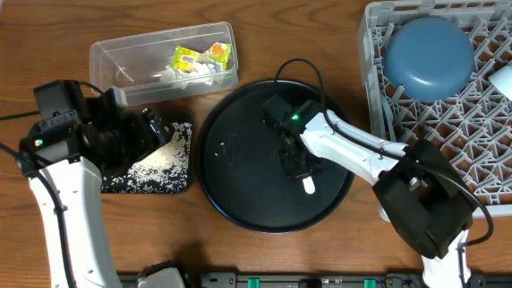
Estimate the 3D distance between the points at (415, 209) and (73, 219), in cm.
38.2
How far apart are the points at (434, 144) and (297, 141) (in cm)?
23.2
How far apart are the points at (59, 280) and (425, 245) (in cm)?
40.1
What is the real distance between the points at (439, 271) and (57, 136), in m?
0.54
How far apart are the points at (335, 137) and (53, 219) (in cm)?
36.2
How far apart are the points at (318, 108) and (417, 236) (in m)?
0.25
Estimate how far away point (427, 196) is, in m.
0.52
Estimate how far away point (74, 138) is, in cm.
48.3
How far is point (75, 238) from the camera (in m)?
0.42
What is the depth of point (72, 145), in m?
0.48
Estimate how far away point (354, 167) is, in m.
0.57
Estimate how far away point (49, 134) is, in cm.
48.9
